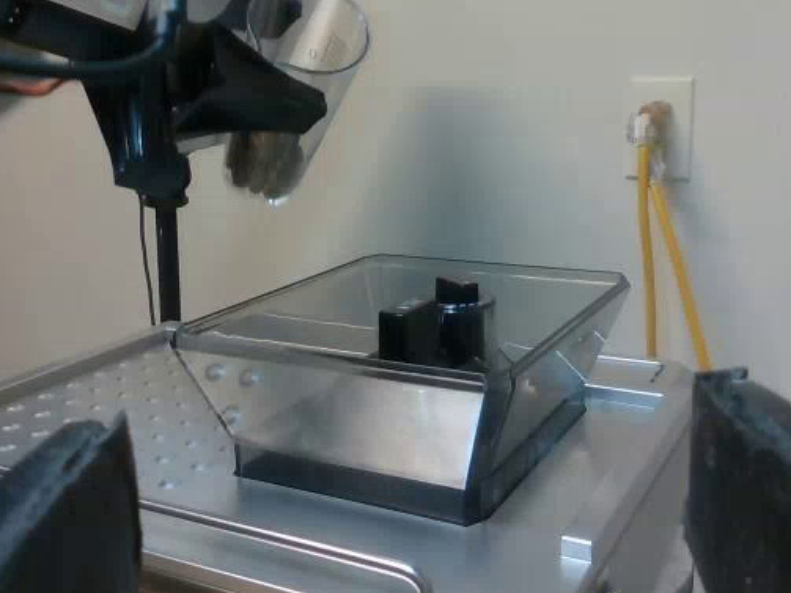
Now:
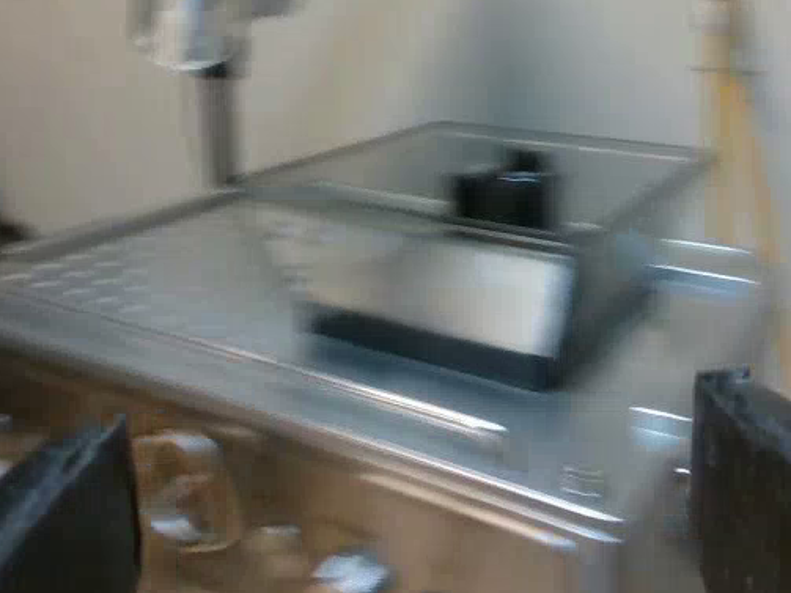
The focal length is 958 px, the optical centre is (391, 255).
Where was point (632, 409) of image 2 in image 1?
[559, 538]
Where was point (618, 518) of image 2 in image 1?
out of view
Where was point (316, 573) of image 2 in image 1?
out of view
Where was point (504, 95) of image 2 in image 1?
[447, 211]
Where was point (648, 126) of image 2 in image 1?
[588, 236]
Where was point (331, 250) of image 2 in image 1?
[260, 393]
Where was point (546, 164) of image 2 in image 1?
[476, 294]
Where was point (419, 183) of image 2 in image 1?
[354, 316]
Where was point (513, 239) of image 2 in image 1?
[433, 376]
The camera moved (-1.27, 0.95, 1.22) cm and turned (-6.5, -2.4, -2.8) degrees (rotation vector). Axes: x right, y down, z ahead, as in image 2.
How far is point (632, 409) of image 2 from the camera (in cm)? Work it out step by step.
Match in image 1: (559, 538)
Lens distortion: small
Without the rotation = (559, 538) rotated by (6.5, 2.4, 2.8) degrees = (584, 434)
Parallax in x = 584 − 632 = -48 px
Pixels from centre = 584 − 391 = 193 px
Depth = (focal length × move right − pixels from centre × move ahead) / parallax = (958 × (-1.27) − 193 × 1.22) / (-48) = (-1216.66 − 235.46) / (-48) = -1452.12 / (-48) = 30.3 cm
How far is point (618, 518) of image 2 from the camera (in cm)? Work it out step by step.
Match in image 1: out of view, so can't triangulate
Depth ≈ 25.0 cm
